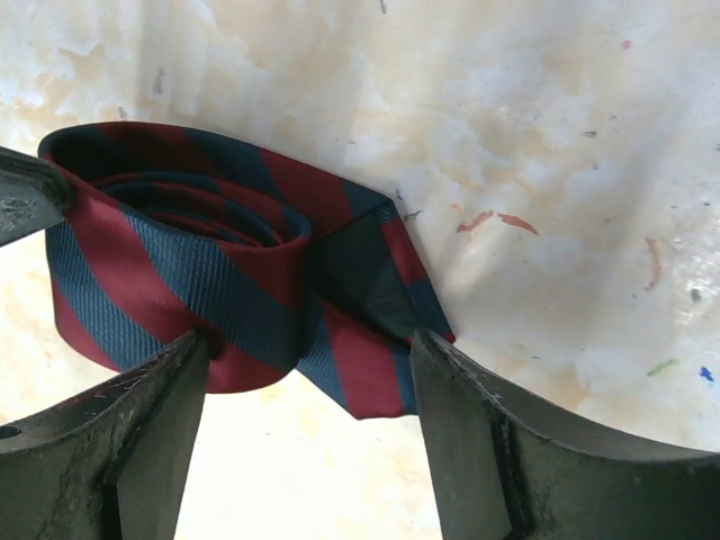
Could you check which is nearer to the camera, point (528, 285) or point (183, 506)?
Answer: Point (528, 285)
Is point (358, 28) more distant from the camera than 0.31 m? True or false?
Answer: False
Report the depth value at point (408, 285). (in m) A rough figure will do.
Answer: Around 0.16 m
what depth is point (509, 64) at
(in m) A rough figure will do.
Answer: Around 0.13 m
How far does the camera sit from point (354, 266) (m)? A rough figure will do.
Answer: Around 0.16 m
Would you say point (540, 375) sits under 0.3 m away from the camera? True or false?
Answer: True
